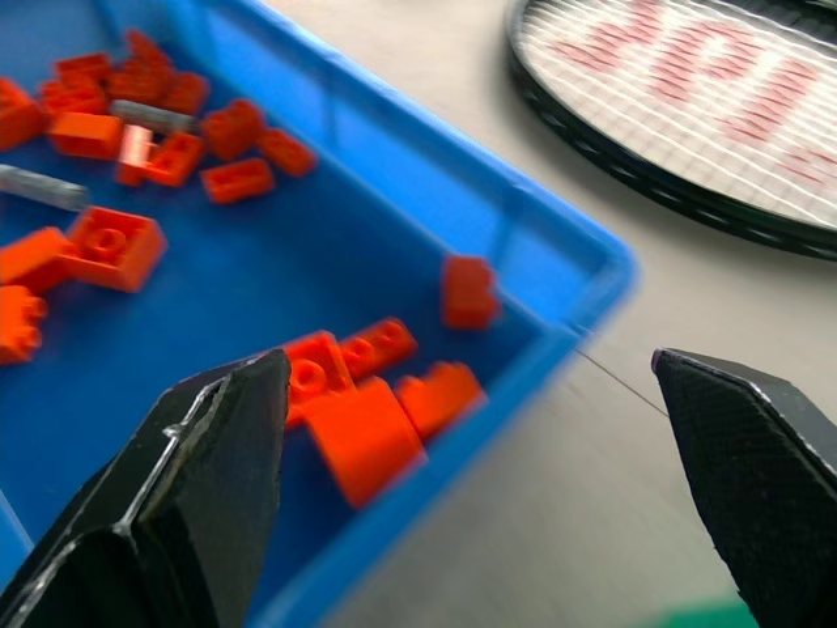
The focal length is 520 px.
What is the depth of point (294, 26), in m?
0.256
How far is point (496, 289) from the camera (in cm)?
24.5
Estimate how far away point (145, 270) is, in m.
0.231
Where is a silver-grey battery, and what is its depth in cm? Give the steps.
Position in the image: (164, 121)
Opposite edges: (110, 109), (193, 129)
Size in pixels = sqrt((193 - 110)^2 + (129 - 109)^2) = 85 px
Actual size: about 4.7 cm
Distance from the camera = focal length * actual size / size in pixels = 520 * 4.7 / 85 = 28.8 cm
